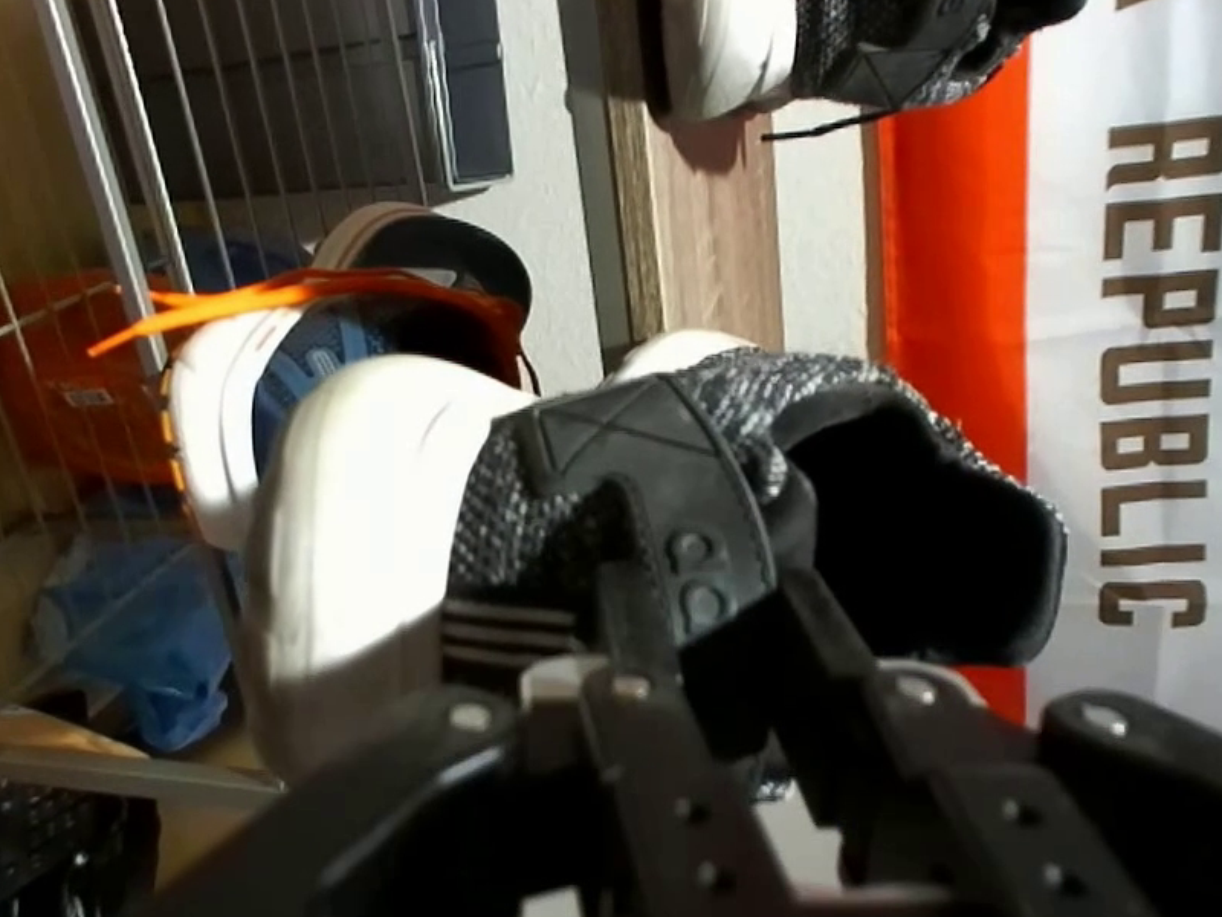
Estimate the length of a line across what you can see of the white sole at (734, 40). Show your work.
Physical size ≈ 3.8 cm
Opposite edges: (663, 40), (795, 40)
Size in pixels = 795 - 663 = 132 px
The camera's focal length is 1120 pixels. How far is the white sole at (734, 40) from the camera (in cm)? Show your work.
Depth = focal length * physical size / size in pixels = 1120 * 3.8 / 132 = 32.2 cm
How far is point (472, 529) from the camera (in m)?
0.17
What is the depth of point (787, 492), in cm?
16.9
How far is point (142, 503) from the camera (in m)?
0.97
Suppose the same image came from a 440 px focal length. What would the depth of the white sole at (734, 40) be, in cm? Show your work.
Depth = focal length * physical size / size in pixels = 440 * 3.8 / 132 = 12.7 cm
